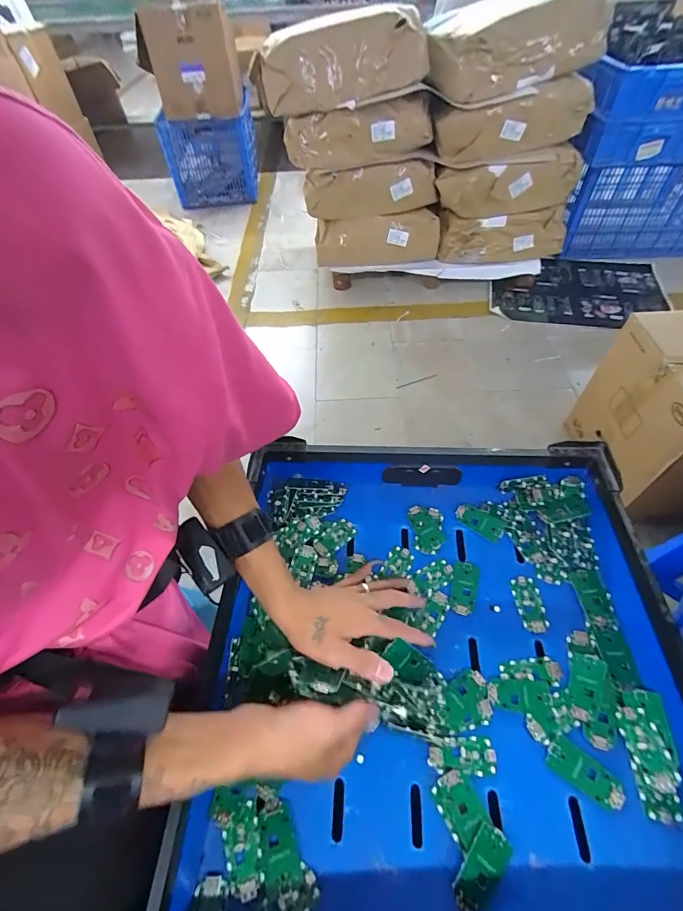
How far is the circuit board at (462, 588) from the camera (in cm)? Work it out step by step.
Endpoints: (468, 562), (458, 614)
True size ~ 6.5 cm
Size in the image = sqrt((468 - 458)**2 + (614 - 562)**2) = 53 px
Focal length ~ 400 px
Depth = focal length * true size / size in the image = 400 * 6.5 / 53 = 49.1 cm
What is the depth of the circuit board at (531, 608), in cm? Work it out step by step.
Endpoints: (520, 575), (538, 634)
True size ~ 7.3 cm
Size in the image = sqrt((538 - 520)**2 + (634 - 575)**2) = 62 px
Depth = focal length * true size / size in the image = 400 * 7.3 / 62 = 47.1 cm
